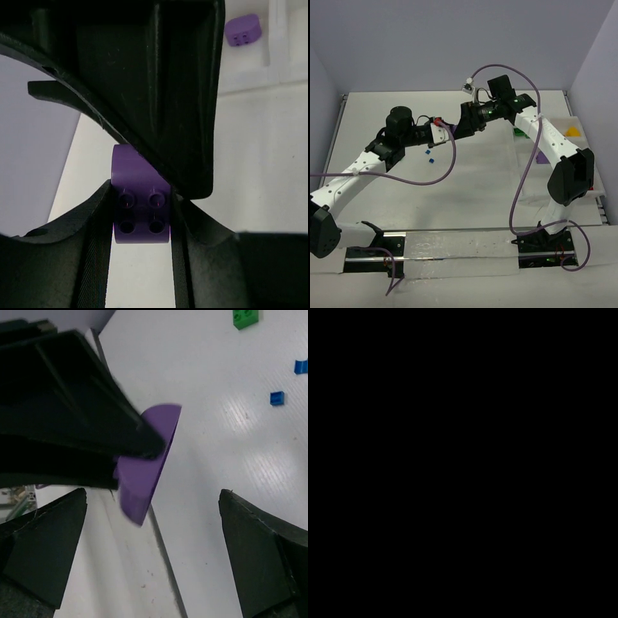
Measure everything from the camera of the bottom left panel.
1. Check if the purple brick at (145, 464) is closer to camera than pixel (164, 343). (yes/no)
Yes.
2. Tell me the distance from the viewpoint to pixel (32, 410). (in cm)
11.6 centimetres.
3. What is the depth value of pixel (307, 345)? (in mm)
314 millimetres.
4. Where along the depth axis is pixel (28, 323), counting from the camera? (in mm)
132 millimetres.
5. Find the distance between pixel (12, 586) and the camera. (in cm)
7.9 centimetres.
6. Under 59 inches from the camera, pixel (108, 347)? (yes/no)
Yes.
